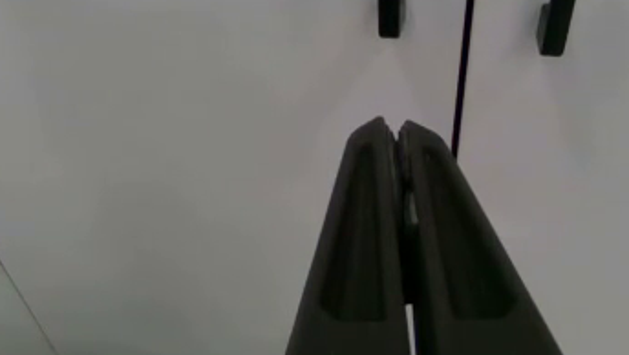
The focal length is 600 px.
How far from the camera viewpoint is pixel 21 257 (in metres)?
0.518

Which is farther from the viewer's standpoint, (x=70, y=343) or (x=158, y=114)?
(x=70, y=343)

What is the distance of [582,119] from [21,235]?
0.430 meters

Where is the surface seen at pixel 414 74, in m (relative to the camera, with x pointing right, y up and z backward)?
(0.053, 0.054, -0.310)

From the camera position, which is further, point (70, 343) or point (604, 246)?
point (70, 343)

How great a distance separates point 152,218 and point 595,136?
1.005 ft

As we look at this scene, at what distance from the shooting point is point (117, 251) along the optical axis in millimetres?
484

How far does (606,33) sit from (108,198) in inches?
13.49

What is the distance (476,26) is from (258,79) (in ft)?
0.421

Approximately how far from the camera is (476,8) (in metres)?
0.274

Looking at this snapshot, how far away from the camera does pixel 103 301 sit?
536 millimetres

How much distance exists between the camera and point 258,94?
35.2 centimetres

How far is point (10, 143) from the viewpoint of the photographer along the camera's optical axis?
42.3 centimetres

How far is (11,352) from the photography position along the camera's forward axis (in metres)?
0.650

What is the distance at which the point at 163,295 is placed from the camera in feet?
1.679

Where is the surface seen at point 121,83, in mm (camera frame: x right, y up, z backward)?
(-115, 56, -365)

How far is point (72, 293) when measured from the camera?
0.541 metres

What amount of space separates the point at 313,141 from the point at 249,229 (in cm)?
10.0

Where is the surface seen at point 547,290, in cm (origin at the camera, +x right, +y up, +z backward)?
(15.7, -7.6, -39.1)

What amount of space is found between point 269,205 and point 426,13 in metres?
0.185
